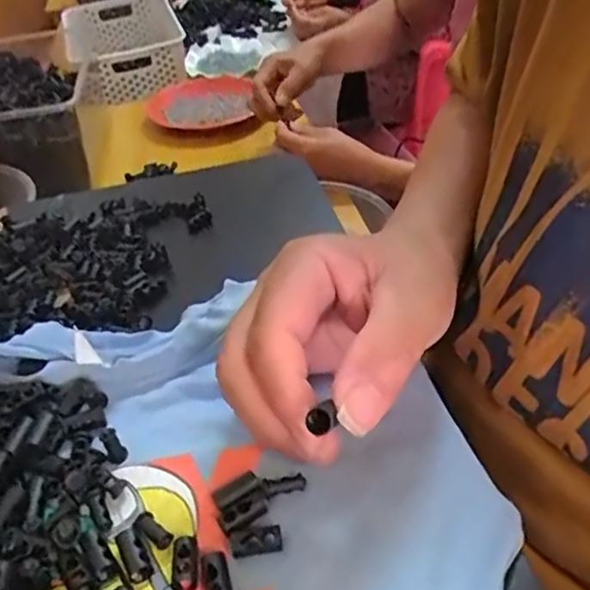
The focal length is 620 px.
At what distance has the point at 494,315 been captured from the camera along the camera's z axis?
0.828 ft

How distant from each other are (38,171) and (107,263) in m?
0.487

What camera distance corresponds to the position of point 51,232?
0.387 m

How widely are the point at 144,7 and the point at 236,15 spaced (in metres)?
0.259

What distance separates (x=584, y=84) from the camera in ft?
0.730

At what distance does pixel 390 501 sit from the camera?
0.770ft

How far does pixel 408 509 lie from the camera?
231mm

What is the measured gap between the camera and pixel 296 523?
230 millimetres

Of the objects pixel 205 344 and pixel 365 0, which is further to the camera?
pixel 365 0

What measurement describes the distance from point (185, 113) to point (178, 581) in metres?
0.913

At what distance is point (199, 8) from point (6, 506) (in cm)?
149.8

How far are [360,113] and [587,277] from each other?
1.214m

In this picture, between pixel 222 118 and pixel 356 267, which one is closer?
pixel 356 267

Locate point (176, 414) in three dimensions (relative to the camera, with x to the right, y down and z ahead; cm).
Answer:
(-5.3, 5.4, 27.9)

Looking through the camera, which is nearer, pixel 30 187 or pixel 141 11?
pixel 30 187

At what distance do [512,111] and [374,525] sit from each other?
0.184 metres

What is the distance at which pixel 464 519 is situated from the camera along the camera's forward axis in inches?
8.96

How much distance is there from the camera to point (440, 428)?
256mm

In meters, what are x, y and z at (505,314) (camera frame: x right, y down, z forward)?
(0.083, 0.008, 0.247)

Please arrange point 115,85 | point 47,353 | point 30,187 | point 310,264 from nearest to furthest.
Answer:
point 310,264
point 47,353
point 30,187
point 115,85

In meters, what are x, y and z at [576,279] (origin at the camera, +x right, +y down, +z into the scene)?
(0.103, -0.006, 0.229)

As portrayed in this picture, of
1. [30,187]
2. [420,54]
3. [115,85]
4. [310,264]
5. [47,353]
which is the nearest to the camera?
[310,264]

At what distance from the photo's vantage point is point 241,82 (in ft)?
3.769
